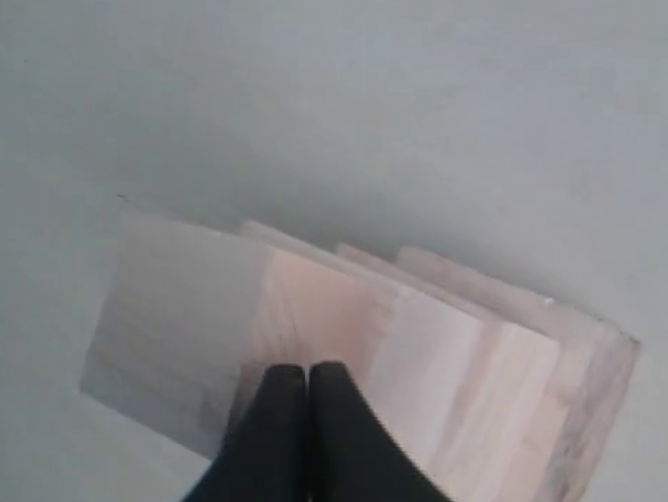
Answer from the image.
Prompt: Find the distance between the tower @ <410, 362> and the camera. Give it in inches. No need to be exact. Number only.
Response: 7

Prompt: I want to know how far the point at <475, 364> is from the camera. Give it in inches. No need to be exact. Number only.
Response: 8

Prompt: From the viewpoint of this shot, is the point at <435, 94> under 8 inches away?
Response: no

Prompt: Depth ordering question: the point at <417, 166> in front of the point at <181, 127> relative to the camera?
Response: yes

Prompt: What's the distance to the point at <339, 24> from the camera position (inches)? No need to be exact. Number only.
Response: 17

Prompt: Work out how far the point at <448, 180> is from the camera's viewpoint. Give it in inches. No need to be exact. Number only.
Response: 14

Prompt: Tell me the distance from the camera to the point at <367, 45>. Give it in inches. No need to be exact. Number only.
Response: 16

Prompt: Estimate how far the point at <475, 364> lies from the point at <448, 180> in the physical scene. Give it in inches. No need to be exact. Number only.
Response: 7

